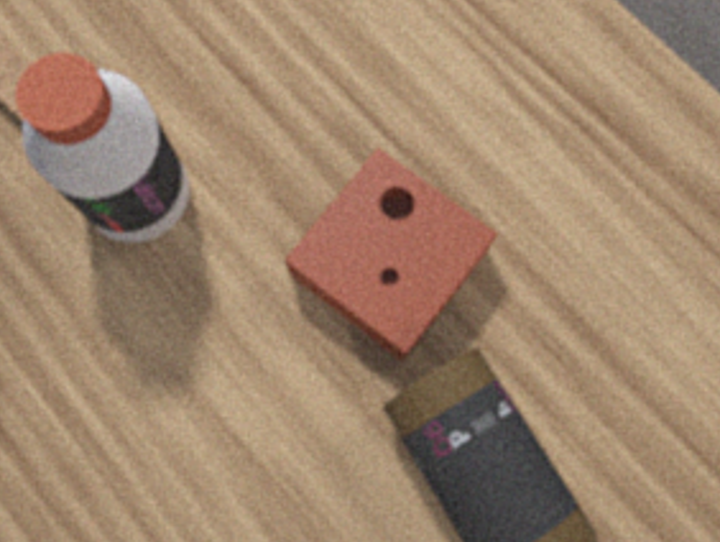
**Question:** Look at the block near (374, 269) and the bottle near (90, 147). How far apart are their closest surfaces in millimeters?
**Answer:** 59

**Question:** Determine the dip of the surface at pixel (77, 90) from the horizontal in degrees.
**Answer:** 0

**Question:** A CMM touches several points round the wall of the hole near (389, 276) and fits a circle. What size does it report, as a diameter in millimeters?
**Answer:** 9

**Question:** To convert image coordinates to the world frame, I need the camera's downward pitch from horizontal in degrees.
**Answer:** 76

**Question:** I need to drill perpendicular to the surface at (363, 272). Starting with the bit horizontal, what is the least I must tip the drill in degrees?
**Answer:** 90

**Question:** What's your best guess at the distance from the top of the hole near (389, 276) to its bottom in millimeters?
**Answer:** 7

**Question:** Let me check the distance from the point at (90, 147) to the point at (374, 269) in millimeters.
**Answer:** 124

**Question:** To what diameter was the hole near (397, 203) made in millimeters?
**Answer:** 16

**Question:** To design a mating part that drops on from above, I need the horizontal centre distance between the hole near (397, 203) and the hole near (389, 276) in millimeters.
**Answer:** 33

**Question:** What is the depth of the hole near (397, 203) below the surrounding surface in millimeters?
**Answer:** 15

